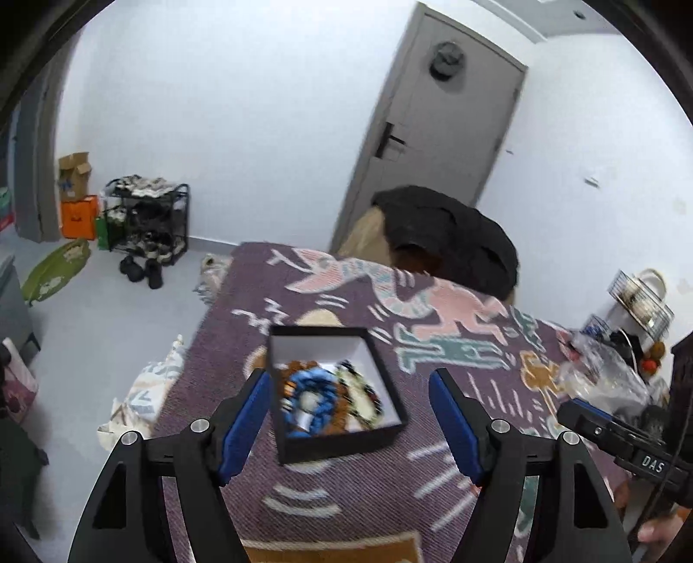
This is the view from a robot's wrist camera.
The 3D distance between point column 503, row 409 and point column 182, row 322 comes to 54.0 in.
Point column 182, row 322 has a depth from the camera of 46.0 in.
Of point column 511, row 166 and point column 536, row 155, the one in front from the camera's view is point column 536, row 155.
